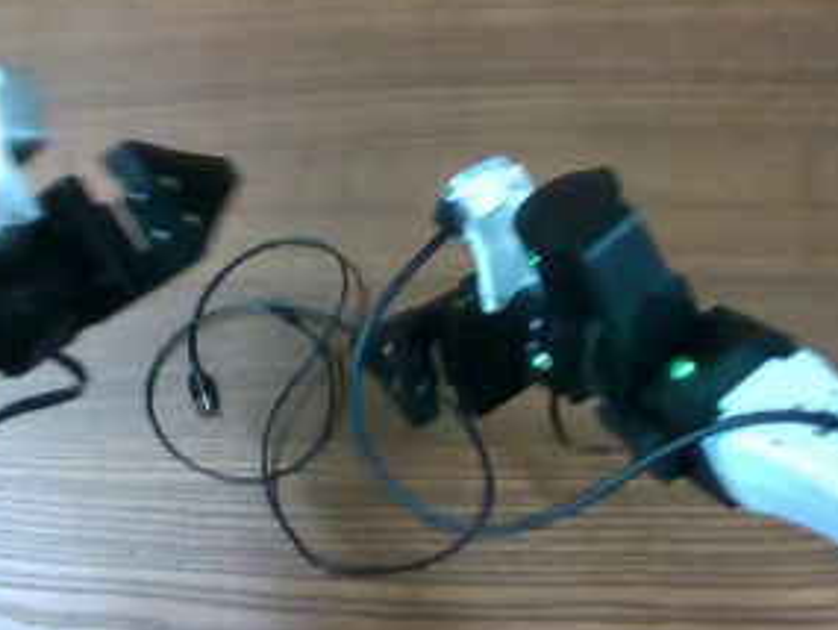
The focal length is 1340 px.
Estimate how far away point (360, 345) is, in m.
0.79
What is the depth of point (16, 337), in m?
0.61
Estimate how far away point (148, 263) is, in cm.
64.4
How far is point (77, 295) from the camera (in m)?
0.64
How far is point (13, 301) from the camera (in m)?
0.61
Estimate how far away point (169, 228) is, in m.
0.63
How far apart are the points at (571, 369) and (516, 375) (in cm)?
4.9
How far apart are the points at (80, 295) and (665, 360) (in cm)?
28.6
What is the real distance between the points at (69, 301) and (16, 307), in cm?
3.0
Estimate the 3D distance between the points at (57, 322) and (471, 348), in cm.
22.2
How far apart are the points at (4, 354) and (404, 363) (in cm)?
21.6
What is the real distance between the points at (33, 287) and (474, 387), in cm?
24.3
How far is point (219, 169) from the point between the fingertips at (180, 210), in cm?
5.4
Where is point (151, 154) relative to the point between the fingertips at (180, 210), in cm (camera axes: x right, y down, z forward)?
0.6, -1.8, -8.9
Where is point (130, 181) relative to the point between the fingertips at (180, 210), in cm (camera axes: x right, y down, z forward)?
-0.2, -0.4, -9.6
